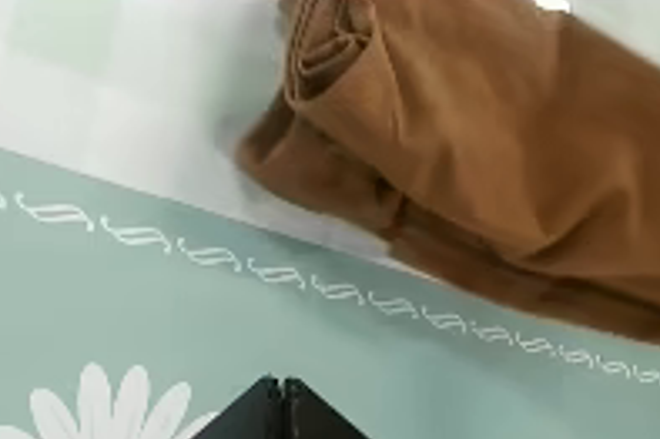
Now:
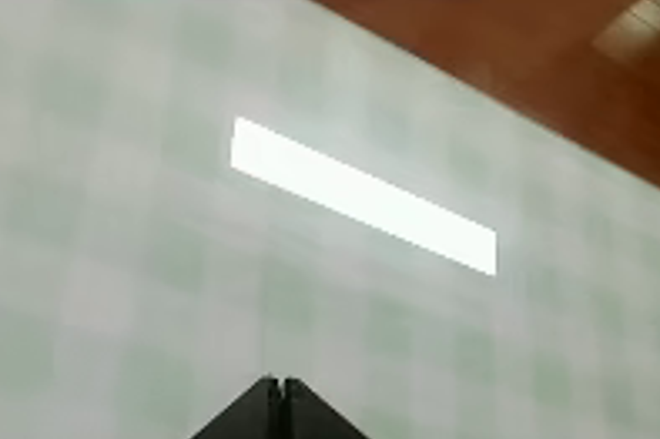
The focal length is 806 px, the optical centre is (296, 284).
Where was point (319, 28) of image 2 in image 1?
out of view
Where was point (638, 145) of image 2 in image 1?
out of view
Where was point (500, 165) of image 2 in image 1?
out of view
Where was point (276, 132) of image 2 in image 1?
out of view
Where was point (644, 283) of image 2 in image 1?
out of view
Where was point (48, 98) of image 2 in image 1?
out of view
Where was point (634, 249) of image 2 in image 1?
out of view
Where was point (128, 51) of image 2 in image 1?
out of view
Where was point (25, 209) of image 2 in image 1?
out of view
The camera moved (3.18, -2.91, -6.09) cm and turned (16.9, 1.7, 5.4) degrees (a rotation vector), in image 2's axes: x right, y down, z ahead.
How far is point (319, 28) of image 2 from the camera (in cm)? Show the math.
Same point in image 1: out of view, so can't triangulate
Depth by eye ≈ 59.4 cm
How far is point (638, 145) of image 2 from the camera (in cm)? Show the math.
Same point in image 1: out of view, so can't triangulate
Depth by eye ≈ 78.1 cm
